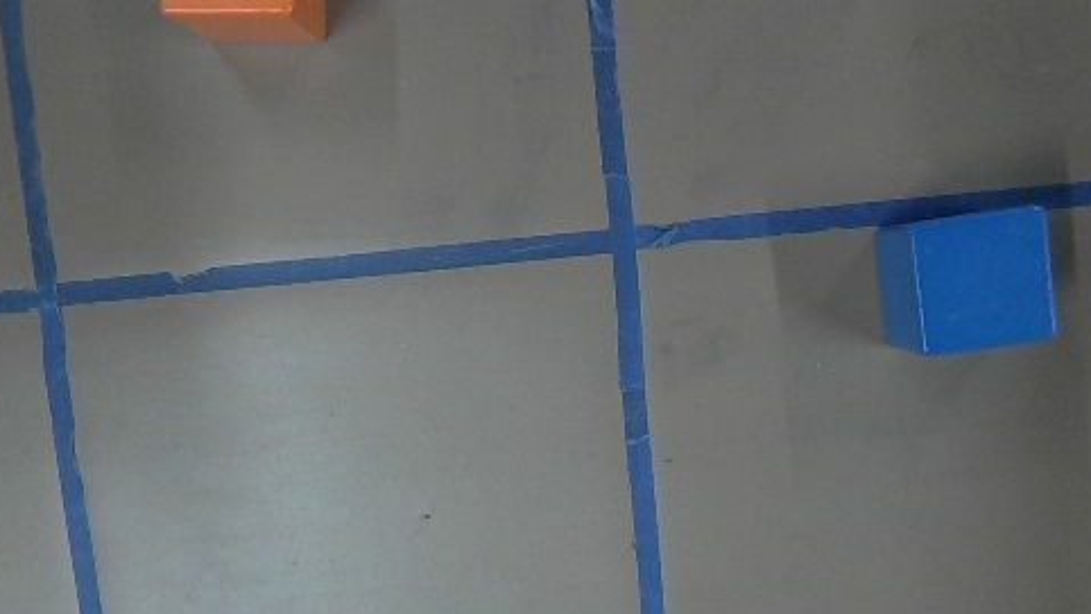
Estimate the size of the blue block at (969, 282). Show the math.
True size: about 6.2 cm
Edge pixels: (881, 295), (1051, 271)
Size in the image = sqrt((1051 - 881)^2 + (295 - 271)^2) = 172 px
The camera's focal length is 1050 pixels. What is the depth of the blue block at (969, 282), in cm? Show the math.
Distance from the camera = focal length * true size / size in the image = 1050 * 6.2 / 172 = 37.8 cm
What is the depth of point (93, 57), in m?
0.436
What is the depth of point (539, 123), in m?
0.431
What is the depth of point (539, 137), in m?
0.432
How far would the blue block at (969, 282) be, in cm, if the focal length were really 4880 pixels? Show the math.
Distance from the camera = focal length * true size / size in the image = 4880 * 6.2 / 172 = 175.9 cm
